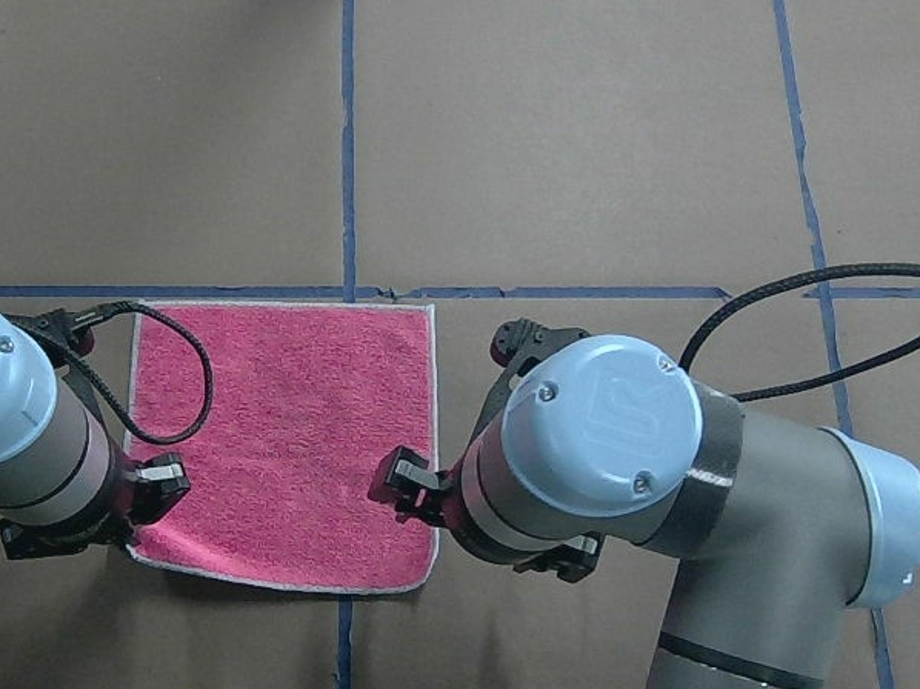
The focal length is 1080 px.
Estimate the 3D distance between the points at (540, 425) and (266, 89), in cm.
62.3
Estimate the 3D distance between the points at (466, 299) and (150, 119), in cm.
32.7
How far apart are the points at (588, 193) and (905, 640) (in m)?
0.438
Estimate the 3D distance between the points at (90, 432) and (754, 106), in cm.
69.7
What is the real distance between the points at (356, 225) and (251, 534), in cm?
28.5
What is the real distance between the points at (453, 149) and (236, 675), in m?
0.485
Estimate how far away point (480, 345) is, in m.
0.884
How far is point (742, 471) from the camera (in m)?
0.469
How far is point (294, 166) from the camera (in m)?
0.938
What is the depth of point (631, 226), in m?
0.926
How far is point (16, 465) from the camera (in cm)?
51.2
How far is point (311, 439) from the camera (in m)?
0.846
